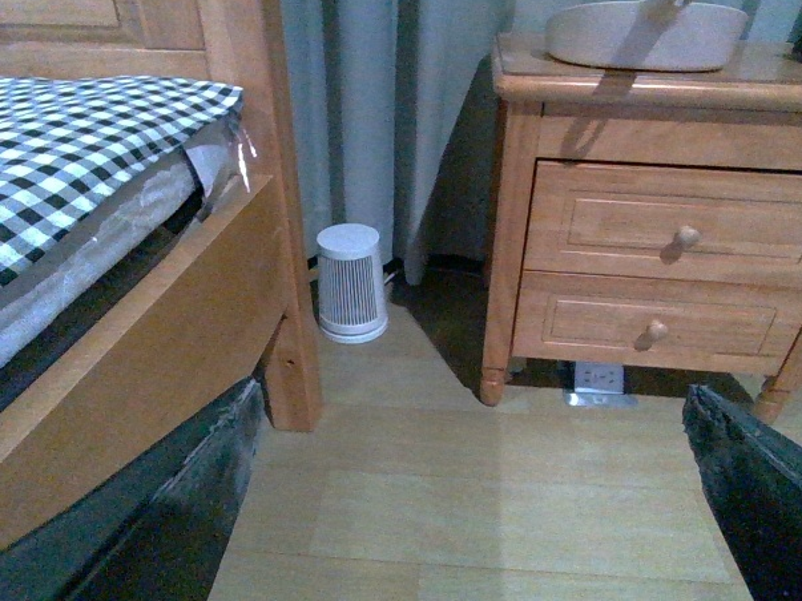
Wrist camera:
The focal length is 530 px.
If we only count the gripper's forward direction, how far is the black-and-white checked cover at (92, 136) from the fingertips? Roughly is fine. Use a full sentence. The black-and-white checked cover at (92, 136) lies ahead of the gripper tips, along the gripper axis, by 27 cm.
Q: lateral offset of the black-and-white checked cover at (92, 136) from the end effector's fingertips. Roughly is fine. Use a full sentence. The lateral offset of the black-and-white checked cover at (92, 136) from the gripper fingertips is 22 cm left.
